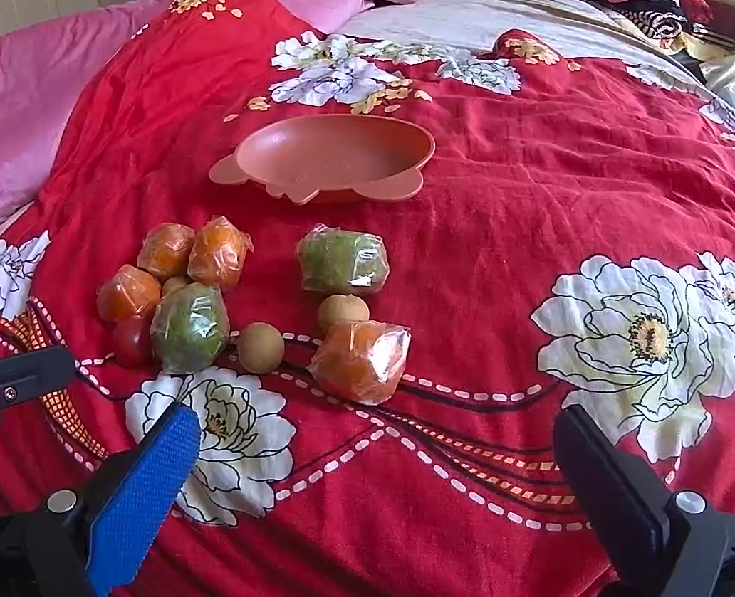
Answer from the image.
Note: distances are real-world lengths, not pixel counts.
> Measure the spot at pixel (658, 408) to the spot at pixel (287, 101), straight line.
44.3 cm
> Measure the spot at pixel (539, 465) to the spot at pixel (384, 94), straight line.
39.0 cm
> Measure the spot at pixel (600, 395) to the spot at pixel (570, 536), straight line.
6.6 cm
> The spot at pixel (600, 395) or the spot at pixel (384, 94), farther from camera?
The spot at pixel (384, 94)
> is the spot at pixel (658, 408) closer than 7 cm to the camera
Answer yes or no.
No
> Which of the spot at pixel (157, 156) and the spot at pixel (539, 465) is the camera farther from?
The spot at pixel (157, 156)
